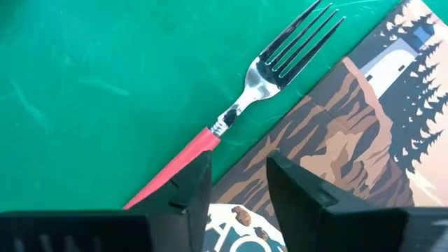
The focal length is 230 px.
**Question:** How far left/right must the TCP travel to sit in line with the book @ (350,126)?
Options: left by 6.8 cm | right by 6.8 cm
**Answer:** right by 6.8 cm

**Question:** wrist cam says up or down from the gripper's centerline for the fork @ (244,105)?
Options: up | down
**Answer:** up

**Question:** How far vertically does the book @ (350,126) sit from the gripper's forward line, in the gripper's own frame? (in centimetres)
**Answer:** up by 0.6 cm

